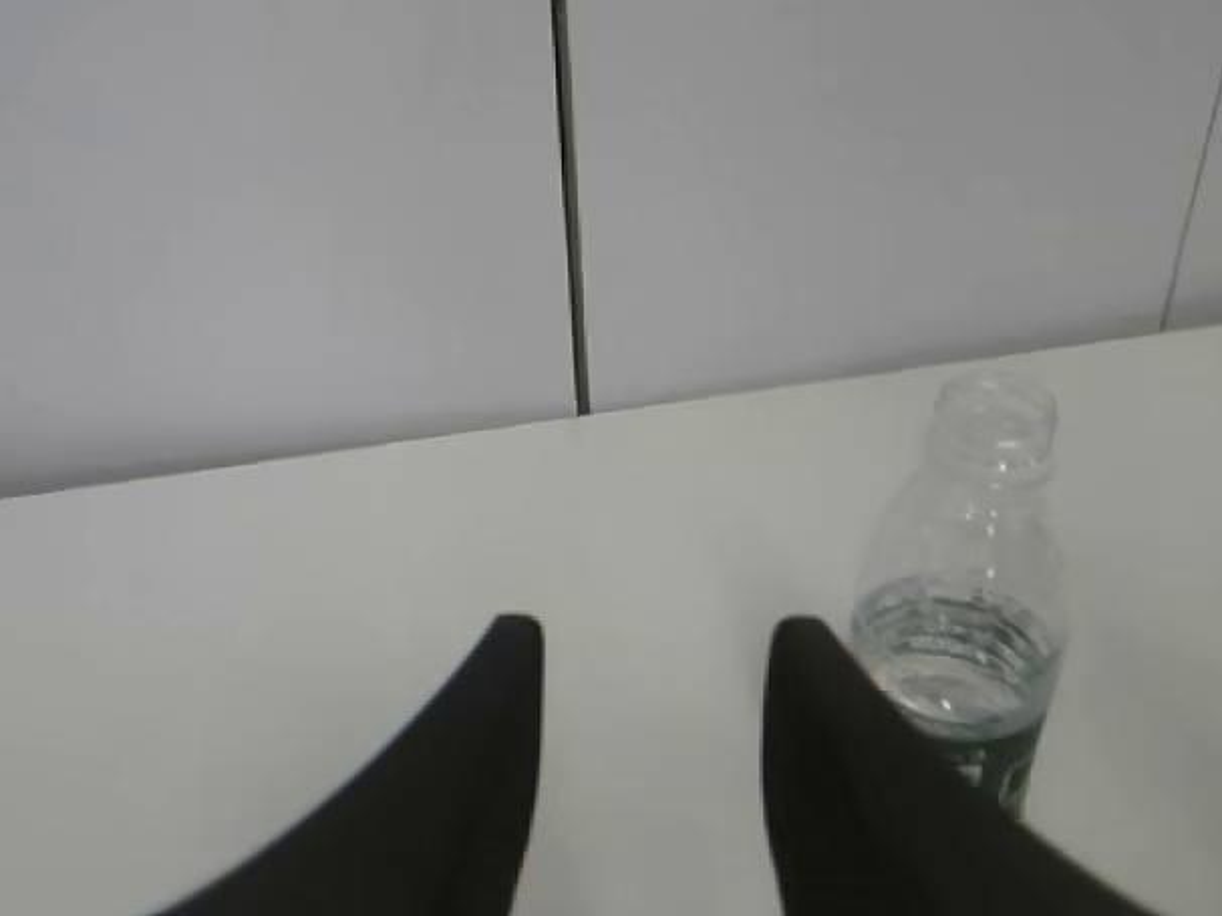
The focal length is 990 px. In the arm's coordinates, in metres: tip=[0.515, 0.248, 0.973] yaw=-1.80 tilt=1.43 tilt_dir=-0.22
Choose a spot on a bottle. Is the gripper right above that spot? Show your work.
Bottle: at (969, 592)
Where the gripper would land: below the image
Offset right in the image: about 0.079 m
Offset up in the image: about 0.123 m
Image right, in the arm's axes = (cos(yaw), sin(yaw)) = (cos(-1.80), sin(-1.80)) = (-0.227, -0.974)
Image up, in the arm's axes = (-sin(yaw), cos(yaw)) = (0.974, -0.227)
Move = offset right * image right + offset up * image up = 0.079 * (-0.227, -0.974) + 0.123 * (0.974, -0.227) = (0.102, -0.105) m
Target = tip + move = (0.515, 0.248) + (0.102, -0.105) = (0.617, 0.143) m
Length of the move = sqrt(0.102^2 + (-0.105)^2) = 0.146 m
Lined up (within 0.02 m)? 0.146 >= 0.02, so no
